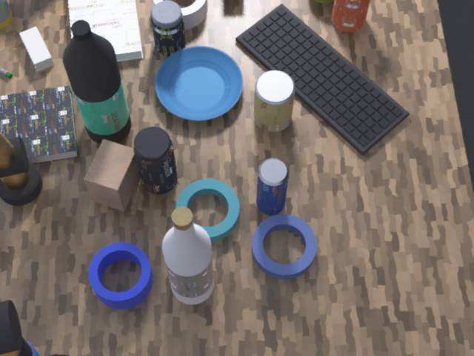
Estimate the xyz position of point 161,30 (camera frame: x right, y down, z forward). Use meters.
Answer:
(-0.146, -0.283, 1.530)

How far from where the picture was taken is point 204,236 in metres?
1.22

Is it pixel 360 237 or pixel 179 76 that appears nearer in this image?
pixel 360 237

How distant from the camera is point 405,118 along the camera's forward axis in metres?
1.54

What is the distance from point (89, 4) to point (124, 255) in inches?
21.87

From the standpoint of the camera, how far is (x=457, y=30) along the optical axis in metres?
2.67

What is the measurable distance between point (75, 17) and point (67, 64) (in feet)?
1.12

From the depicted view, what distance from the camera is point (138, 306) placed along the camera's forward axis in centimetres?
138.2

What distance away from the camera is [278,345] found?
4.434 ft

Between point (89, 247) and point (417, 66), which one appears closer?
point (89, 247)

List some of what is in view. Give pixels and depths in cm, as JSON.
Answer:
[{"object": "can", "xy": [273, 101], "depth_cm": 143.6}, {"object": "plate", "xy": [198, 83], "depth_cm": 157.7}]

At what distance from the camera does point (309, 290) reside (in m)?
1.40

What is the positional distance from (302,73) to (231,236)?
367mm

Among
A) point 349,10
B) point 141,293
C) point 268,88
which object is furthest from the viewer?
point 349,10

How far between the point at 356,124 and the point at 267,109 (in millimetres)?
186

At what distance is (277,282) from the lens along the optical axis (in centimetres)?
140.1

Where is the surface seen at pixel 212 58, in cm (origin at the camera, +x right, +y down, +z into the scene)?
(-4.8, -23.8, 159.1)

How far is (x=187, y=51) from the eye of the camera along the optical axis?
5.215 ft
